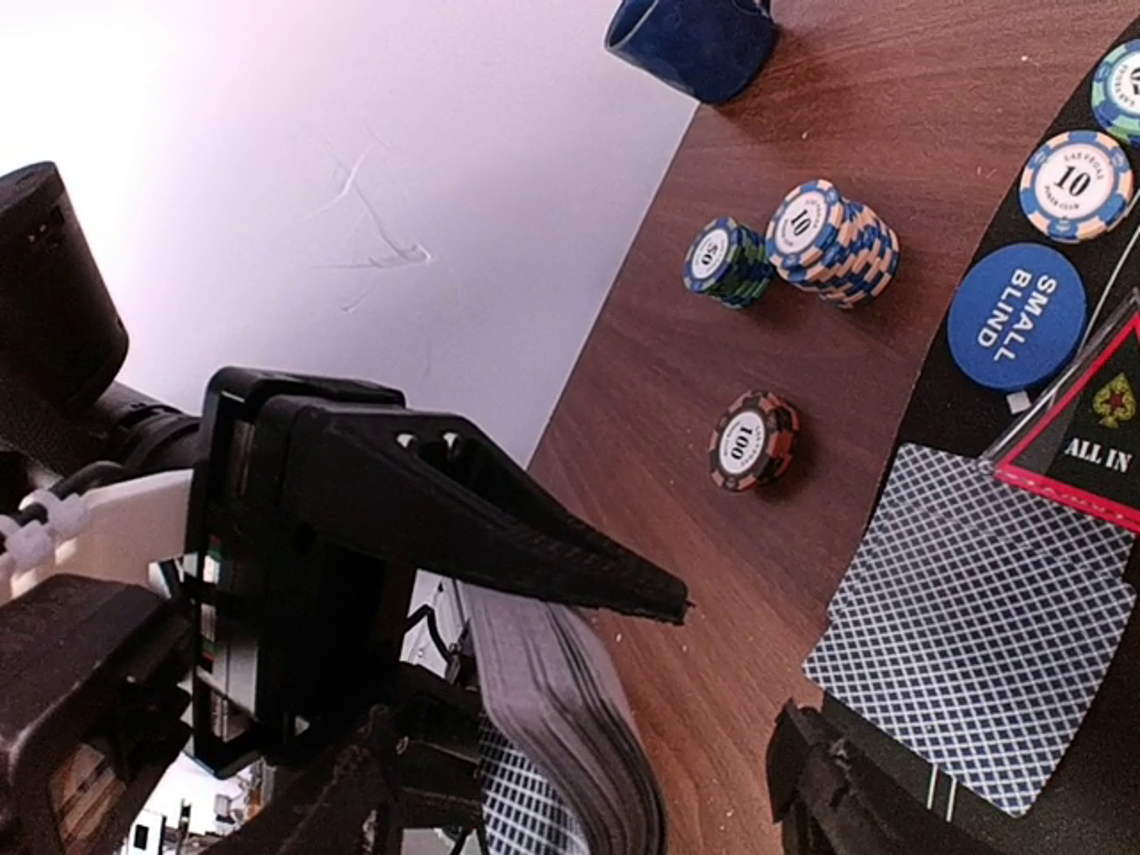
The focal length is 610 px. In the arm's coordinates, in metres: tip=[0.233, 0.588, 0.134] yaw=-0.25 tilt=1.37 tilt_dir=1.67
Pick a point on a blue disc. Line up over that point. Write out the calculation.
Blue disc: at (1016, 328)
Spot straight below the gripper: (588, 746)
Offset right in the picture ≈ 0.081 m
Offset up in the picture ≈ 0.095 m
Picture right, in the arm's axes = (cos(yaw), sin(yaw)) = (cos(-0.25), sin(-0.25)) = (0.969, -0.247)
Picture up, in the arm's axes = (-sin(yaw), cos(yaw)) = (0.247, 0.969)
Move = offset right × picture right + offset up × picture up = 0.081 × (0.969, -0.247) + 0.095 × (0.247, 0.969) = (0.102, 0.072) m
New position = tip + move = (0.233, 0.588) + (0.102, 0.072) = (0.335, 0.660) m
Distance to move = √(0.102² + 0.072²) = 0.125 m
Lined up to begin with (within 0.02 m)? 0.125 ≥ 0.02, so no
